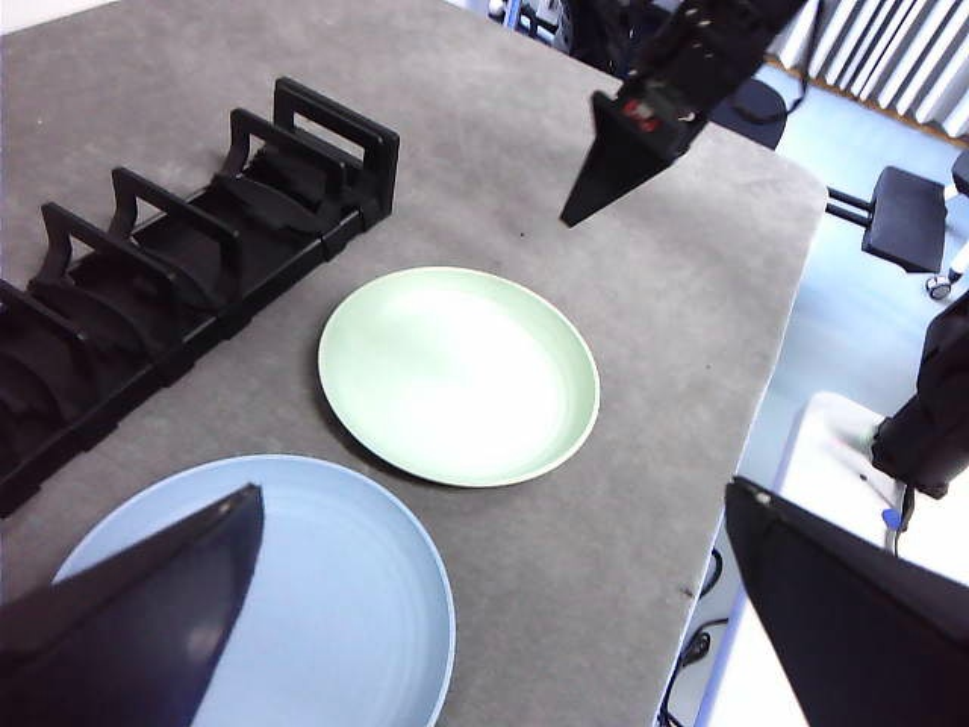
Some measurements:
### find the forward offset of the blue plate at pixel (341, 642) from the fingertips along the approach axis
0.177m

### what's the in-plane offset to the blue plate at pixel (341, 642) from the tool tip's line
left 0.082m, down 0.196m

### What is the forward (approach-axis) distance from the jaw tips to the green plate at pixel (456, 371)?
0.358m

### Estimate how far the green plate at pixel (456, 371) sits to the left or right of the gripper tips.
left 0.029m

